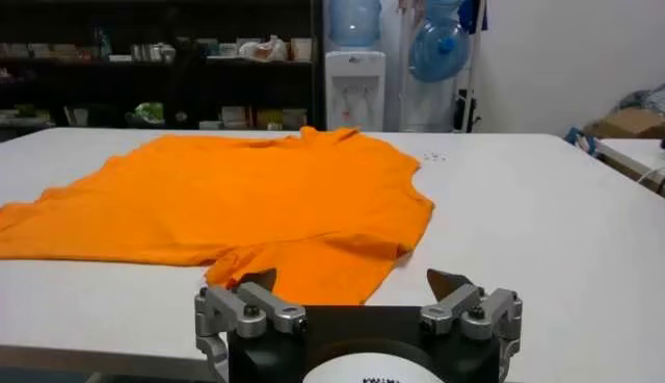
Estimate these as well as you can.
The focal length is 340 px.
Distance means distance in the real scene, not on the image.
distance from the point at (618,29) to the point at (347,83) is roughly 5 feet
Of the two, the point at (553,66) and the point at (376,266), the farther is the point at (553,66).
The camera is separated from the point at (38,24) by 7 feet.
